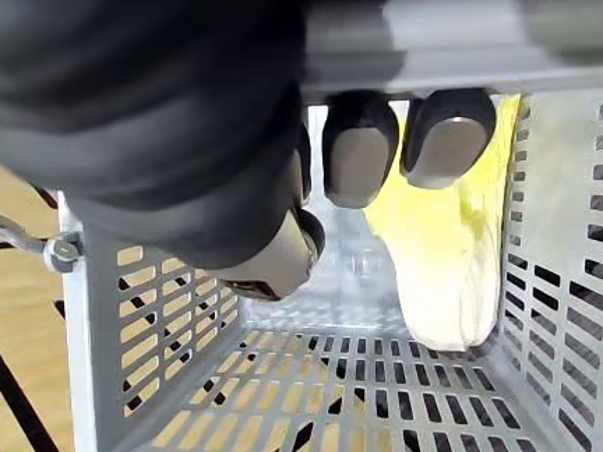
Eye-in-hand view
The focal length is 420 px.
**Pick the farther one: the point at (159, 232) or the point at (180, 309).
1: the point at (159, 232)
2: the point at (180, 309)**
2

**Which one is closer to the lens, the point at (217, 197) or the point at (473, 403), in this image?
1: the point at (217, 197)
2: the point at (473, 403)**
1

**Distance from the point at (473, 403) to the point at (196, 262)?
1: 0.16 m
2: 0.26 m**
2

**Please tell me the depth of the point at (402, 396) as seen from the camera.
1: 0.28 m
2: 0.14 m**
1

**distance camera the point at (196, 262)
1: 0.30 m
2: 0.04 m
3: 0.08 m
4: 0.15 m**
3

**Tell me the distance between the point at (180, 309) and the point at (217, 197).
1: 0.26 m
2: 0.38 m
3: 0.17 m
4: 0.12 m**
1

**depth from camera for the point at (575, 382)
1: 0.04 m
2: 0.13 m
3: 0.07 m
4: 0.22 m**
4

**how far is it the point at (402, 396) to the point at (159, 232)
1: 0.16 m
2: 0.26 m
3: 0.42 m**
2

